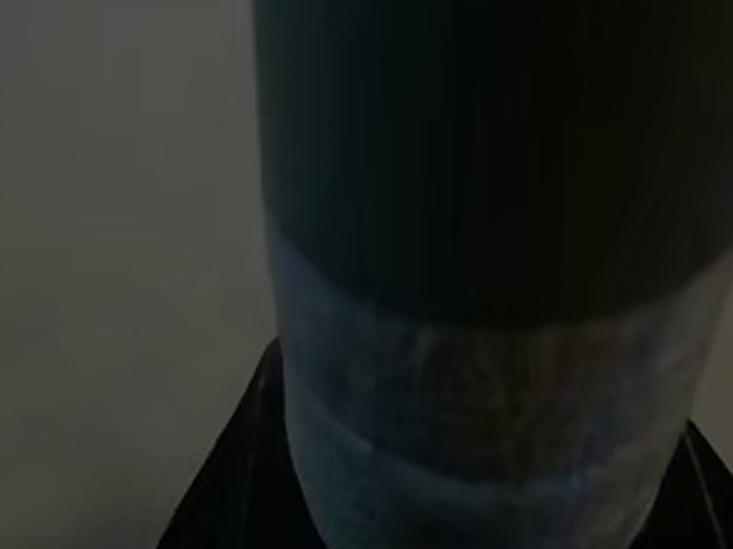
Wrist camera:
**How far away does the surface at (614, 130) sit from the point where this was shot? I need it in m. Digits only.**
0.05

**Give me the range from the camera to the surface at (614, 530). I need it in m. Digits only.**
0.06

**How far is the surface at (595, 545) located from the surface at (614, 130)? I need it in m. Digits only.**
0.03

**Not the pixel distance, the real one: how far is the surface at (532, 170) from the surface at (520, 532)? I need it in m. Digits only.**
0.02

**What's the camera's distance to the surface at (595, 545)? I need it in m. Digits only.**
0.06

**What depth would a depth sensor at the camera report for the surface at (672, 391)? I need it in m. Digits only.**
0.06

**distance camera the surface at (532, 170)
I need it in m. Digits only.**
0.05

**Tell me the distance from the viewpoint to the surface at (520, 532). I need it in m. Digits only.**
0.06

